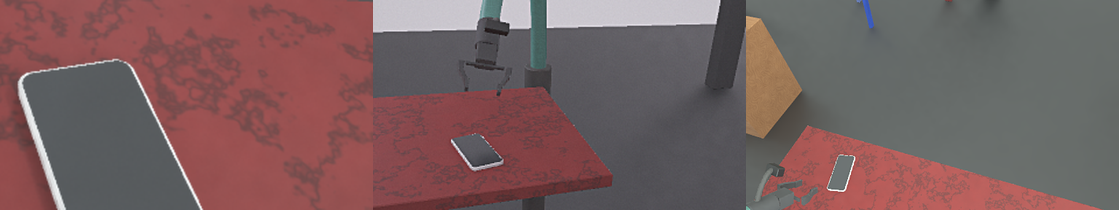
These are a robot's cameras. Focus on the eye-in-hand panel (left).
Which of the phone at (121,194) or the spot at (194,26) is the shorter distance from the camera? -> the phone at (121,194)
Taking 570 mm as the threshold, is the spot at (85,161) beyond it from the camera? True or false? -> false
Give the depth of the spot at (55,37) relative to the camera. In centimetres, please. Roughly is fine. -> ~31 cm
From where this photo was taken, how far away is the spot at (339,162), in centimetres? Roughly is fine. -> ~32 cm
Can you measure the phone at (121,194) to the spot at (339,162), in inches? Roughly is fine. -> ~5 in
